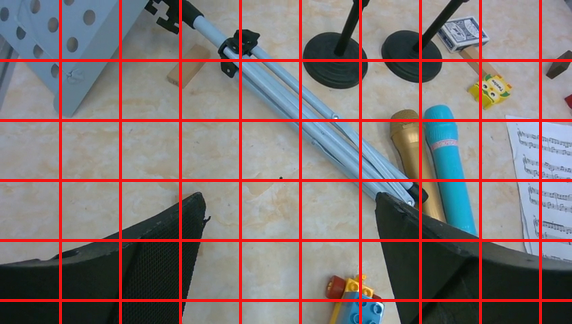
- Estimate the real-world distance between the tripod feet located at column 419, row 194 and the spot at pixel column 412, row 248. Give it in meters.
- 0.293 metres.
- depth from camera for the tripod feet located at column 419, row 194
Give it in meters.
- 0.371 metres.
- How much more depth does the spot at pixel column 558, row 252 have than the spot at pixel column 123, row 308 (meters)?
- 0.341 metres.
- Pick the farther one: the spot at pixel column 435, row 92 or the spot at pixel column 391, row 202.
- The spot at pixel column 435, row 92.
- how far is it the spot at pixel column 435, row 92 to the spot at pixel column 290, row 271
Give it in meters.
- 0.393 metres.
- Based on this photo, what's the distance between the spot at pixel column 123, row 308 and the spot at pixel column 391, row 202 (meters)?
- 0.104 metres.
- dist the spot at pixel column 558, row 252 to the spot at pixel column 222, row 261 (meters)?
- 0.473 metres.
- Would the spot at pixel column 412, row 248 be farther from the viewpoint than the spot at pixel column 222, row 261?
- No.
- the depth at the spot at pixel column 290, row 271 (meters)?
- 0.351 metres.
